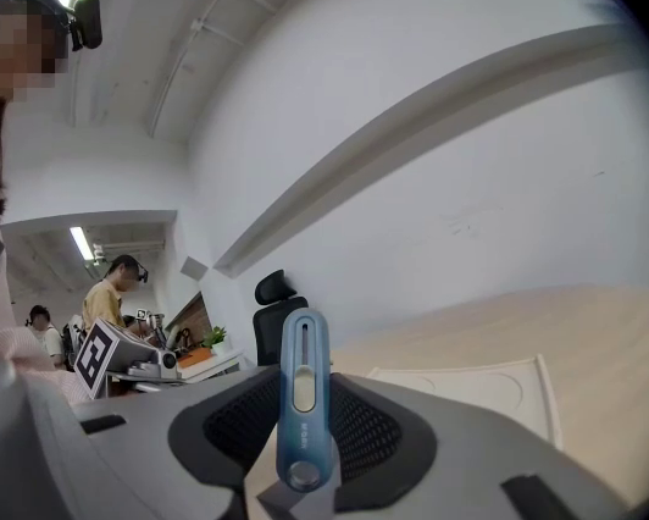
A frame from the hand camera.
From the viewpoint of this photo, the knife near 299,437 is 80 mm away.
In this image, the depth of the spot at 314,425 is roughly 85 mm.
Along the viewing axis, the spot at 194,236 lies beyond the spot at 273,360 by 379 mm.
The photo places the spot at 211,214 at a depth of 1317 mm.
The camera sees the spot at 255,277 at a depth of 1301 mm.
